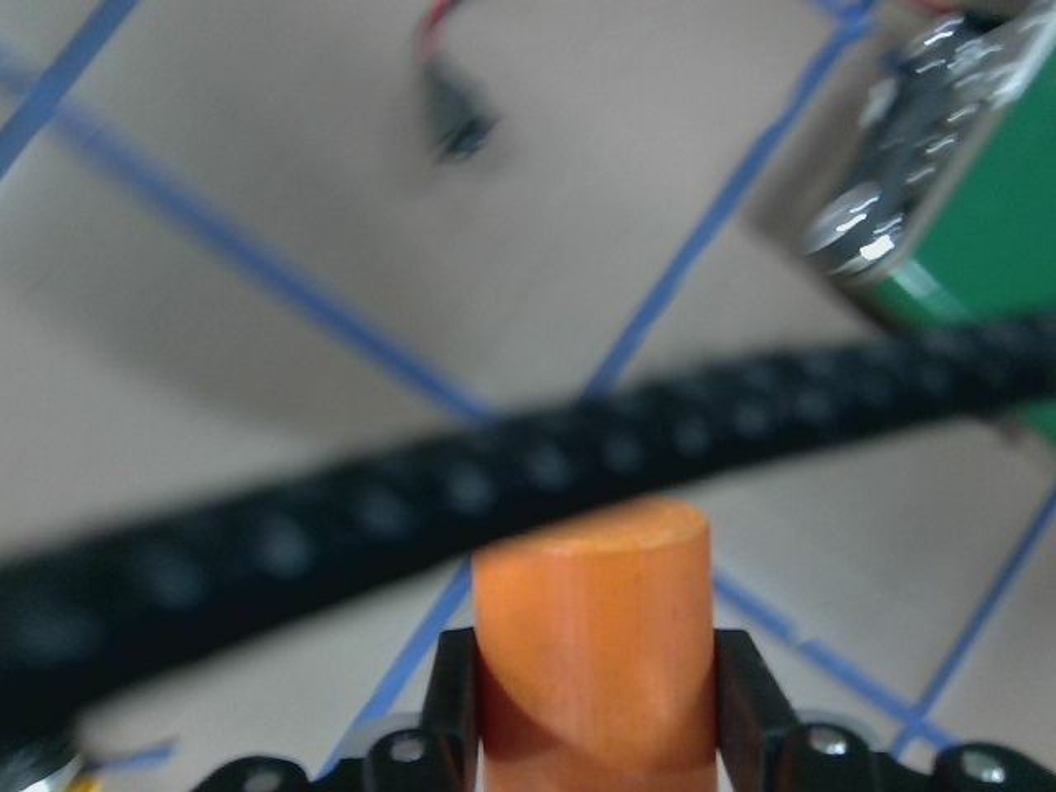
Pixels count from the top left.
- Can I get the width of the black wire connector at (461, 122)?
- Edge to edge, the black wire connector at (461, 122) spans 2.4 centimetres.
